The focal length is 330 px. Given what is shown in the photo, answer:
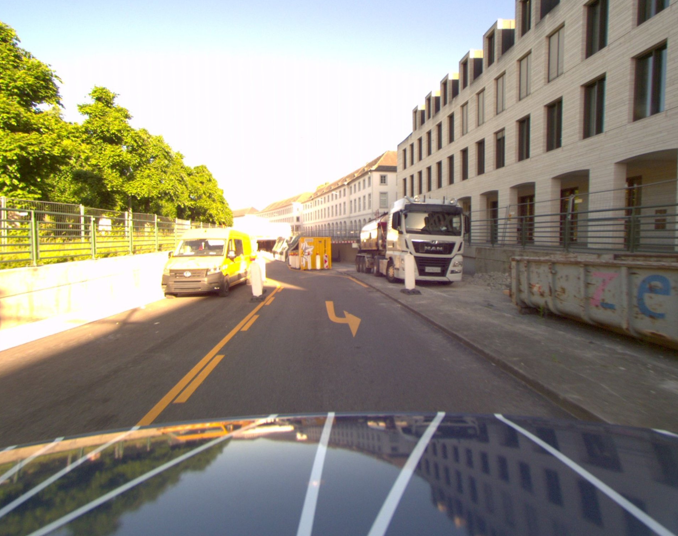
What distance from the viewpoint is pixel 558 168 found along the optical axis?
16930mm

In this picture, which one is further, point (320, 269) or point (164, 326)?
point (320, 269)

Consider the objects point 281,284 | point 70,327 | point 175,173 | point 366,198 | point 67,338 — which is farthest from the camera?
point 366,198

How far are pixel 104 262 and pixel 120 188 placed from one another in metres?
14.7

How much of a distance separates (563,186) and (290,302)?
64.0 feet

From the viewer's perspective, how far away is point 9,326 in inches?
245

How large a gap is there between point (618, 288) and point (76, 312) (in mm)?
11057

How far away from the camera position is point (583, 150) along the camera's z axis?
1531 cm

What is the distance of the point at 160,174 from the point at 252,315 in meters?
18.9

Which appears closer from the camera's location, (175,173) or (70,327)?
(70,327)

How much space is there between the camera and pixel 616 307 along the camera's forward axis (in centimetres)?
483

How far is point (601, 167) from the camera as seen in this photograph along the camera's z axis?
1447cm

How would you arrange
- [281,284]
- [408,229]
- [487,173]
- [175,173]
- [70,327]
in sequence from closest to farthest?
[70,327] < [408,229] < [281,284] < [487,173] < [175,173]

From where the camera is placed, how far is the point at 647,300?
4.34m

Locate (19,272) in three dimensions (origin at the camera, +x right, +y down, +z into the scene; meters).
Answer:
(-7.17, 0.09, 7.15)

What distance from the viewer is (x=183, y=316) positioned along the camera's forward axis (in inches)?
335

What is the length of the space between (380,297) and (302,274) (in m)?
11.9

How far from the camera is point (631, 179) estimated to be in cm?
1631

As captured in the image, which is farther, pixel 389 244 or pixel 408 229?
pixel 389 244

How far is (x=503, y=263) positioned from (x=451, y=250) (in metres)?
2.61

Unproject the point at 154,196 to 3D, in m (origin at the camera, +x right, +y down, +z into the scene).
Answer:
(-12.81, -4.96, 21.97)

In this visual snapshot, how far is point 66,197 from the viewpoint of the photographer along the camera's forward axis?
26135 millimetres

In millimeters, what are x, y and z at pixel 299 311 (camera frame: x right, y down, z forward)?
(-1080, 1157, 8812)
